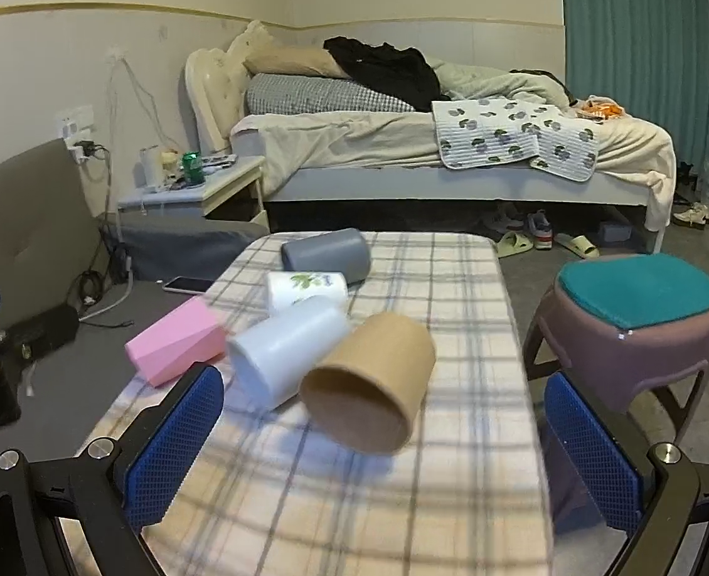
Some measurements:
- Checking: how far is the teal cushion located at column 635, row 322 from the surface at column 486, row 2? Round it.
- Approx. 2.8 metres.
- Straight-line distance, the surface at column 549, row 132 to the plaid-covered table located at column 360, row 537? Round it.
- Approx. 1.5 metres.
- From the camera, how far is the teal cushion located at column 635, row 322? Round it.
- Approx. 0.4 metres.
- Is the surface at column 682, row 251 further away from the camera than the surface at column 412, row 543? Return a boolean.
- True
- How far into the scene is the plaid-covered table located at column 360, row 537, counting from the camera? Round it.
- Approx. 0.2 metres.
- Taking 0.94 metres as the threshold, is the surface at column 610, row 186 beyond it from the camera? Return a boolean.
- True
